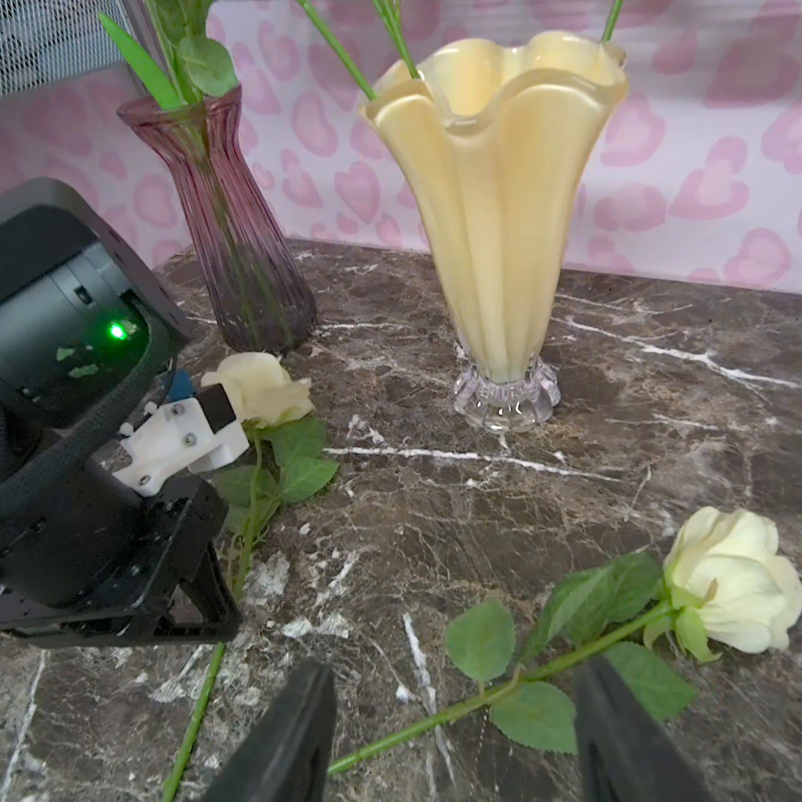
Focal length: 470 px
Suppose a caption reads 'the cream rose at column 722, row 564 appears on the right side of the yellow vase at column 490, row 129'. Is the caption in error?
no
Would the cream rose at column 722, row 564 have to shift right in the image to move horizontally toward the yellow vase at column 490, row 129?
no
